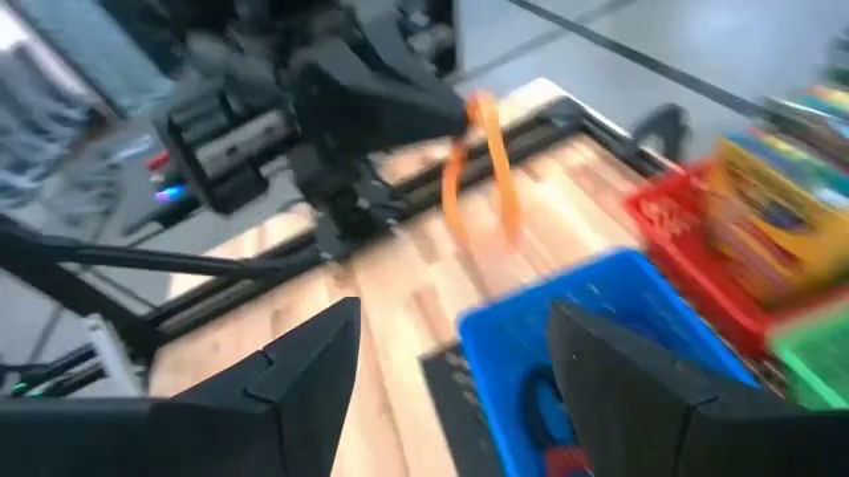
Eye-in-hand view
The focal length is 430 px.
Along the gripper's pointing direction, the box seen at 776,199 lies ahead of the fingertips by 10.2 cm.
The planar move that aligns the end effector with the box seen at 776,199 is 15.9 cm to the right and 0.3 cm up.
